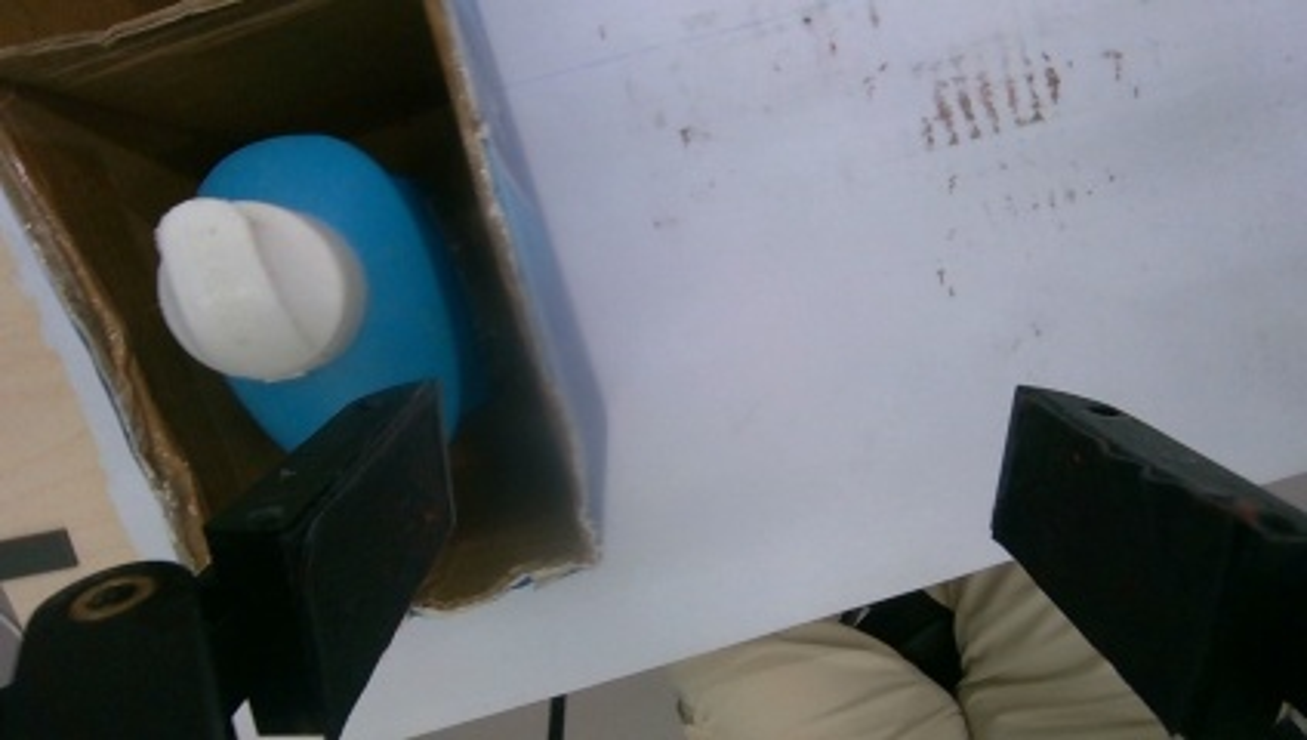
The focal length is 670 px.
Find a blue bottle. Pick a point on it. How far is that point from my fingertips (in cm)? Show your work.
Where the fingertips would meet: pixel (711, 415), depth ≈ 11.4 cm
Blue bottle: pixel (309, 297), depth ≈ 12.5 cm
Ahead = object depth - fingertip depth = 12.5 - 11.4 = 1.1 cm
Right of the fingertips ≈ -7.4 cm
Down from the fingertips ≈ -2.1 cm
Total distance = sqrt(ahead^2 + right^2 + down^2) = sqrt(1.1^2 + (-7.4)^2 + (-2.1)^2) = 7.8 cm
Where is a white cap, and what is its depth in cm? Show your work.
Location: (260, 272)
Opposite edges: (253, 376), (266, 204)
Span in pixels = sqrt((266 - 253)^2 + (376 - 204)^2) = 172 px
True span ≈ 3.2 cm
Distance = focal length * true span / span in pixels = 670 * 3.2 / 172 = 12.5 cm
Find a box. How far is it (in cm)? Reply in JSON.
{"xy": [146, 84], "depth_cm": 16.8}
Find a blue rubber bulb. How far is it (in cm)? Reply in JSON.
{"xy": [309, 177], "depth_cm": 14.6}
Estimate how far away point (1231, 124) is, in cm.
33.7
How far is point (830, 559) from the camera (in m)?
0.354
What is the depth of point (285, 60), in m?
0.187
